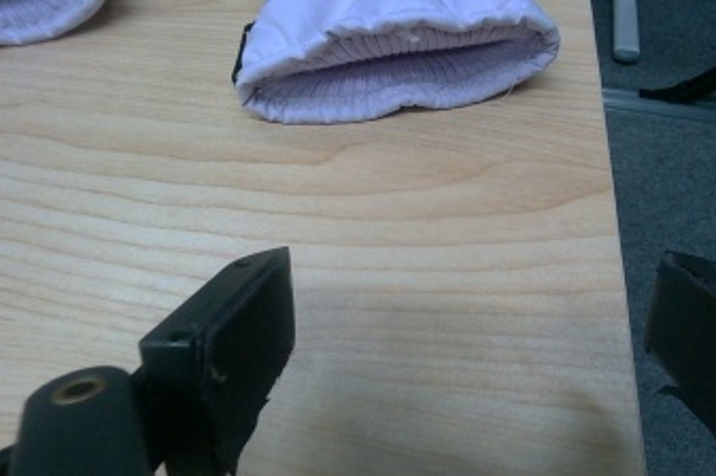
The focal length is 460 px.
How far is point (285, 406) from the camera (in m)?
0.11
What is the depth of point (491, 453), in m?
0.10
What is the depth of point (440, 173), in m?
0.16
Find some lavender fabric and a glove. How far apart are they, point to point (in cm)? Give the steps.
Lavender fabric: at (345, 58), depth ≈ 15.6 cm
Glove: at (13, 22), depth ≈ 19.9 cm
Difference across the image ≈ 15.5 cm
Depth difference = 19.9 - 15.6 = 4.3 cm
Total distance = sqrt(difference across the image^2 + depth difference^2) = sqrt(15.5^2 + 4.3^2) = 16.1 cm
